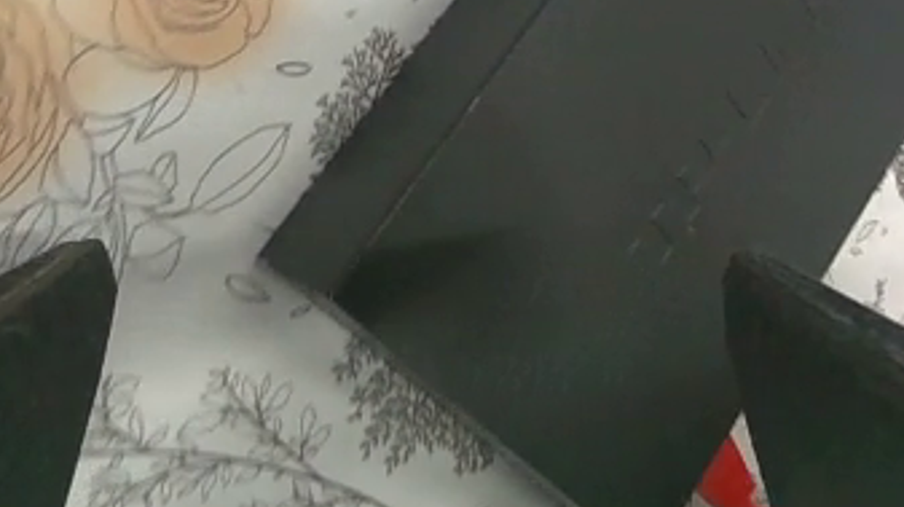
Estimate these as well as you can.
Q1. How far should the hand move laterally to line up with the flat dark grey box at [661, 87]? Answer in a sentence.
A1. The left-right offset of the flat dark grey box at [661, 87] with respect to the end effector is 43 mm to the right.

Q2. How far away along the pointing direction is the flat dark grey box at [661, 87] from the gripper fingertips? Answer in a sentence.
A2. Moving straight along its axis, the tool tip reaches the level of the flat dark grey box at [661, 87] after 46 mm.

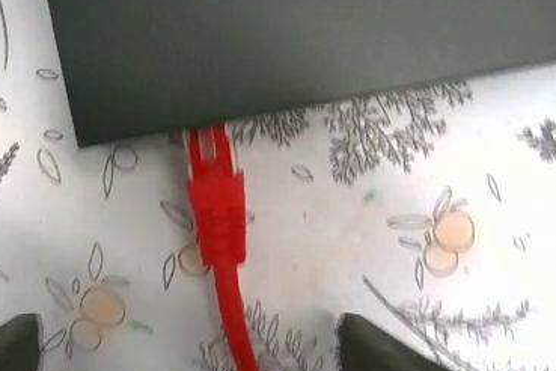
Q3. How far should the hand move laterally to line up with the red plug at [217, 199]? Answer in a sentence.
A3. The left-right offset of the red plug at [217, 199] with respect to the end effector is 7 mm to the right.

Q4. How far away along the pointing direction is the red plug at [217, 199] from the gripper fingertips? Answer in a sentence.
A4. Moving straight along its axis, the tool tip reaches the level of the red plug at [217, 199] after 18 mm.

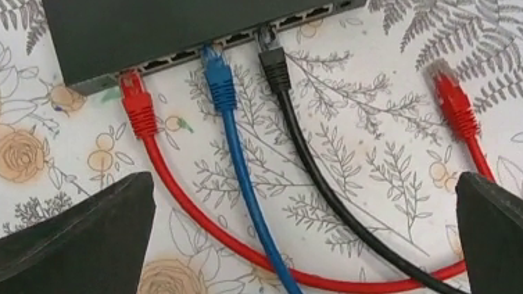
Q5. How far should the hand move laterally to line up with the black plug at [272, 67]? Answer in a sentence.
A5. The left-right offset of the black plug at [272, 67] with respect to the end effector is 18 mm to the left.

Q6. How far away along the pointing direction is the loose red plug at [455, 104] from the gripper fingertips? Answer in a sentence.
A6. Moving straight along its axis, the tool tip reaches the level of the loose red plug at [455, 104] after 103 mm.

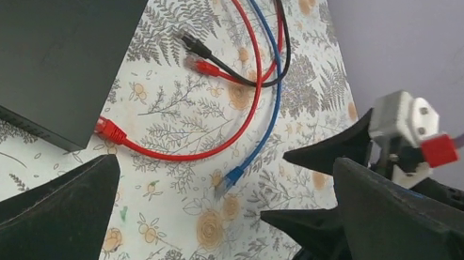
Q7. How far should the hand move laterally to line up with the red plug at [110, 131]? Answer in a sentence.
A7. The left-right offset of the red plug at [110, 131] with respect to the end effector is 95 mm to the left.

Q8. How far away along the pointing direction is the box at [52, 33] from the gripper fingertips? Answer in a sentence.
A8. Moving straight along its axis, the tool tip reaches the level of the box at [52, 33] after 136 mm.

